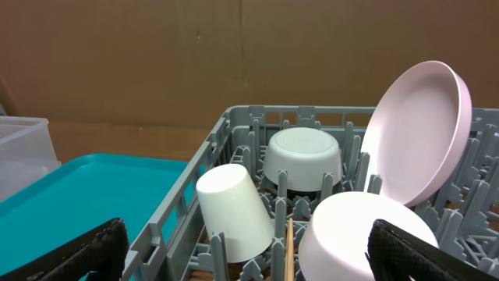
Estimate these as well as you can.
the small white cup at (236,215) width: 0.062 m
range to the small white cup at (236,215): 0.248 m
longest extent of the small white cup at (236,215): 0.099 m
